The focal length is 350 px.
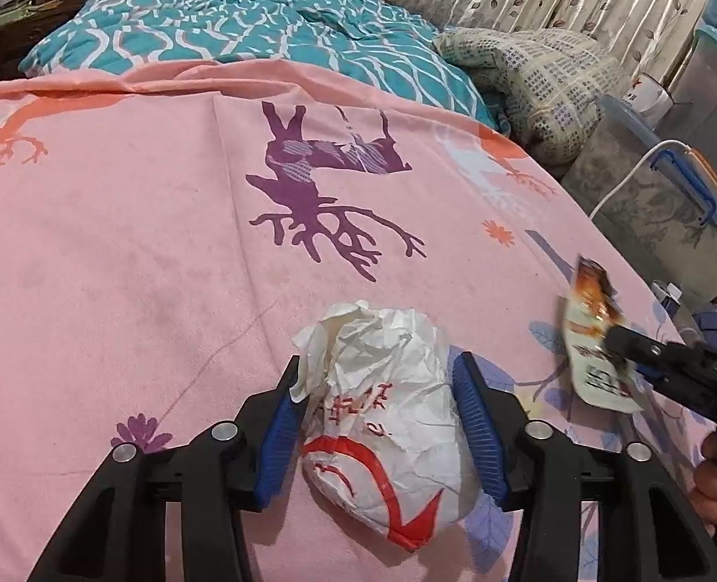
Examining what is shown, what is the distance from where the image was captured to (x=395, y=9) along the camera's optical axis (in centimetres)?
129.6

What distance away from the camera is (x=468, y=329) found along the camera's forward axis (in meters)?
0.196

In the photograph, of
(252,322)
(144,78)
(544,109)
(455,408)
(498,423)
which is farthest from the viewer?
(544,109)

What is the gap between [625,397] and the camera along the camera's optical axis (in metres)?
0.179

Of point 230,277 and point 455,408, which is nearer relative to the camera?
point 455,408

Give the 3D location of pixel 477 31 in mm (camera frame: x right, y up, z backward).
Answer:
(262, 594, -613)

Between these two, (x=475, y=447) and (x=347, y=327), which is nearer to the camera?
(x=475, y=447)

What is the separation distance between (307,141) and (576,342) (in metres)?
0.258

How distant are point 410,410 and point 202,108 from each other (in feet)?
0.952

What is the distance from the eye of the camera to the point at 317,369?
4.41 inches

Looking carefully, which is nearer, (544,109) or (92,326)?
(92,326)

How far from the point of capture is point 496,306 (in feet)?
0.716

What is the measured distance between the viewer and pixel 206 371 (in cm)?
12.7

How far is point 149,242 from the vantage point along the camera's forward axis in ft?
0.509

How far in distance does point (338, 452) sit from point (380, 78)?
21.34 inches

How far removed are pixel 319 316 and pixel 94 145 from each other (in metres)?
0.212

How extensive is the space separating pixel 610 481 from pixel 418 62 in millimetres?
753

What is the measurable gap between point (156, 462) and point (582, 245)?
1.459ft

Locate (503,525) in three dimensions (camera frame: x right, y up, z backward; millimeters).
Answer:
(62, -106, -122)

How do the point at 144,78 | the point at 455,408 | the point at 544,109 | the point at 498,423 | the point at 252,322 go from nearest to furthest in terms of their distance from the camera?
1. the point at 498,423
2. the point at 455,408
3. the point at 252,322
4. the point at 144,78
5. the point at 544,109

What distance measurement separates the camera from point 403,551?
0.106 m

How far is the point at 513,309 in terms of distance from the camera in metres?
0.223

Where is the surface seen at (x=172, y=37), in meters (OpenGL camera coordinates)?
(-0.283, 0.367, -0.365)
